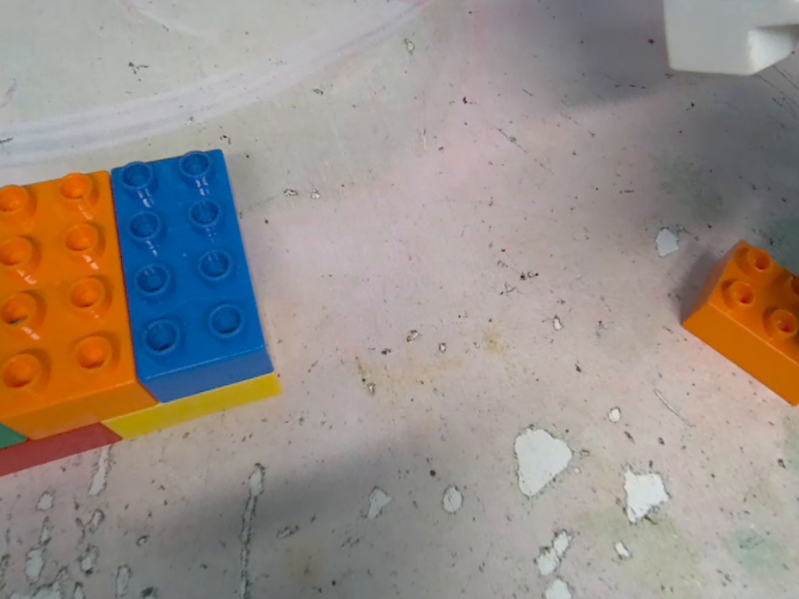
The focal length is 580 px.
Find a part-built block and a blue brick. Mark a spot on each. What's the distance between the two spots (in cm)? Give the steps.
Part-built block: at (39, 452), depth ≈ 16.2 cm
Blue brick: at (194, 315), depth ≈ 15.4 cm
Difference across the image ≈ 5.9 cm
Depth difference = 16.2 − 15.4 = 0.8 cm
Distance = √(difference across the image² + depth difference²) = √(5.9² + 0.8²) = 6.0 cm
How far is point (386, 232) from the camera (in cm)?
21.5
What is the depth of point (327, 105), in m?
0.235
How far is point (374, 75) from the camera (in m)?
0.245
